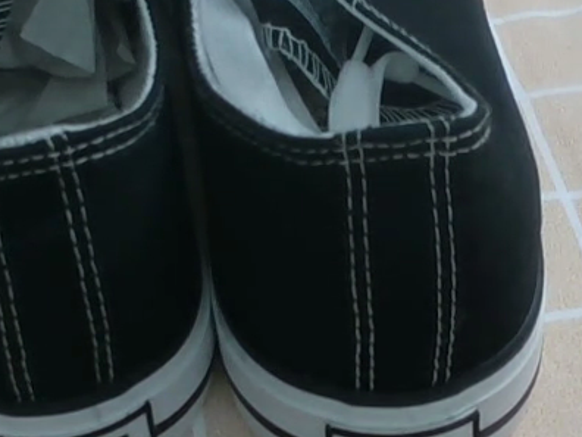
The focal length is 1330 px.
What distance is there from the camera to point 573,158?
1.058 feet

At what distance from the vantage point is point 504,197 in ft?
0.699

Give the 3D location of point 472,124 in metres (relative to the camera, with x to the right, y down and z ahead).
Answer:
(0.028, -0.014, 0.203)

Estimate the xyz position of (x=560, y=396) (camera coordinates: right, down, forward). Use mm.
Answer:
(54, 36, 266)

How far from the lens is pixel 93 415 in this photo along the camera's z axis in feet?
0.762

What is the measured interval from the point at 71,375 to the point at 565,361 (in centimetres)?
10.5

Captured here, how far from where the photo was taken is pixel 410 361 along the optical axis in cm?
22.3

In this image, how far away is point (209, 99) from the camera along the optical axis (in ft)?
0.694

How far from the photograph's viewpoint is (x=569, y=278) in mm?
291

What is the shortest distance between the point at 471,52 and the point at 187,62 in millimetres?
46

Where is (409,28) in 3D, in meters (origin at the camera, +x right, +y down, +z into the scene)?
(0.019, -0.030, 0.213)

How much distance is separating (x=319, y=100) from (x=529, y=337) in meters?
0.056

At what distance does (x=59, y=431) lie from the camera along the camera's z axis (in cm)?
23.3

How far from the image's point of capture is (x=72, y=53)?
0.804 ft

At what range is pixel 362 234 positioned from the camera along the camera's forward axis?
209 millimetres

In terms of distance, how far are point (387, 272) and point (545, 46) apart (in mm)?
164

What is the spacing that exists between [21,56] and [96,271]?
56 mm
